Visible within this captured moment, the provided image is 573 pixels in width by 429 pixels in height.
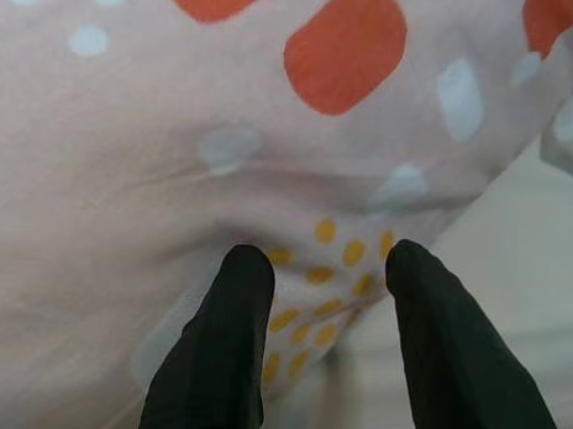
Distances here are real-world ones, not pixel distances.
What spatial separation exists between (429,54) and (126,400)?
10.5 cm

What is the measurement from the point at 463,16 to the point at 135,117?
87mm

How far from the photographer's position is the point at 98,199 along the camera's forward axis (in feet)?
0.31

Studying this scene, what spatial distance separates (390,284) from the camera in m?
0.11

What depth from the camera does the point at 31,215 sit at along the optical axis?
0.09 m

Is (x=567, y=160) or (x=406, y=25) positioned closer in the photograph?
(x=406, y=25)

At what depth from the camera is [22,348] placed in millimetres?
93

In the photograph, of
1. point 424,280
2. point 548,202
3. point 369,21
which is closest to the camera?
point 424,280

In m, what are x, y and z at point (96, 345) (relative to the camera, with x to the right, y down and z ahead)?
(-0.036, 0.025, 0.099)

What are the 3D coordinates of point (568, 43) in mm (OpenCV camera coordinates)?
(91, -55, 159)

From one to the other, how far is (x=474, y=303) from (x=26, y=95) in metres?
0.09

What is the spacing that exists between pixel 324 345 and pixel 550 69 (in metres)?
0.11

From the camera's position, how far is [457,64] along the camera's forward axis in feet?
0.42

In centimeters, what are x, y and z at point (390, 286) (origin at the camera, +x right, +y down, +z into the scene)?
(2.3, 1.5, 11.0)

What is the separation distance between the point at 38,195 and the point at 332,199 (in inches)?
2.47

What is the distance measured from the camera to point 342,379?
19.1cm

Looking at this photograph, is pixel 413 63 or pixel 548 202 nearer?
pixel 413 63

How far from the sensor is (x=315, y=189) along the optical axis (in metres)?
0.12

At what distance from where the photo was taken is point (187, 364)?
0.07m

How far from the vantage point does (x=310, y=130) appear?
0.359 ft

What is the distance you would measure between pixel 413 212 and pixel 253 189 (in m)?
0.05

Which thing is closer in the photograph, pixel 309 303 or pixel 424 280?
pixel 424 280

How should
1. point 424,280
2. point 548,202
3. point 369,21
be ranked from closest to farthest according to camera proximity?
1. point 424,280
2. point 369,21
3. point 548,202
